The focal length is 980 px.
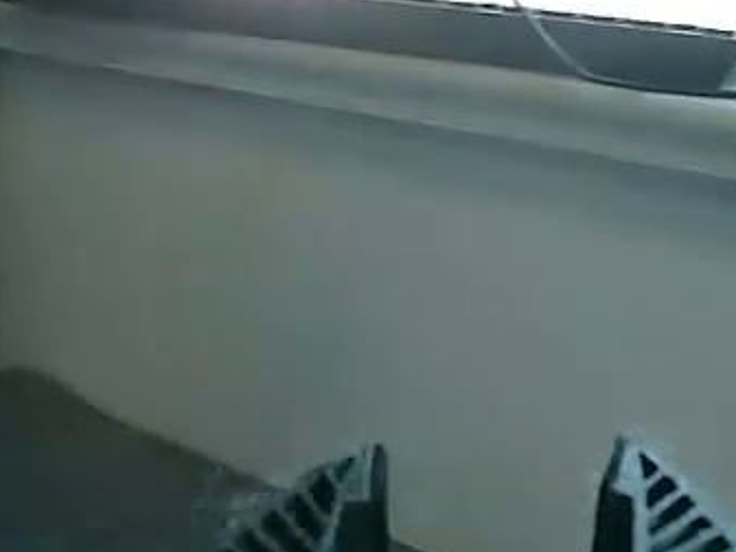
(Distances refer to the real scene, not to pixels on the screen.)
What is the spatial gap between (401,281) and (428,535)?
0.146m

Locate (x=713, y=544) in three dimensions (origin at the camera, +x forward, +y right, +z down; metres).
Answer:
(0.101, 0.036, 0.028)

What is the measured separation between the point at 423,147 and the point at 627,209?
4.72 inches

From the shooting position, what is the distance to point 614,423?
47.5 centimetres

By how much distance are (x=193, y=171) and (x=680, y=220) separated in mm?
317

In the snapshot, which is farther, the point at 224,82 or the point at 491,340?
the point at 224,82

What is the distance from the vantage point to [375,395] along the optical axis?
0.566 metres

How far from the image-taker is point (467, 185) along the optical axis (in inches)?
19.94

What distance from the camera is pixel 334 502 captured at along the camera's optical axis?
119 millimetres

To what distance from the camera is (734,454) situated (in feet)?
1.438

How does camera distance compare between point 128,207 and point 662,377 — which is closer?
point 662,377

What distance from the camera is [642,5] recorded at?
103.7 centimetres

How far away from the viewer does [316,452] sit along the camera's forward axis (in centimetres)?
60.1

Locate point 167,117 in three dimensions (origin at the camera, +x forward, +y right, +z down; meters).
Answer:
(0.637, -0.125, -0.100)

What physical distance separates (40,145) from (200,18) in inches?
8.03

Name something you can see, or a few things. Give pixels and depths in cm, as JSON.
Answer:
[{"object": "wall", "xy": [491, 467], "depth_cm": 52.5}]

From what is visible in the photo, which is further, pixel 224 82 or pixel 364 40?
pixel 224 82

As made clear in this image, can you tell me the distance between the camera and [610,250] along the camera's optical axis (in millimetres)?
462
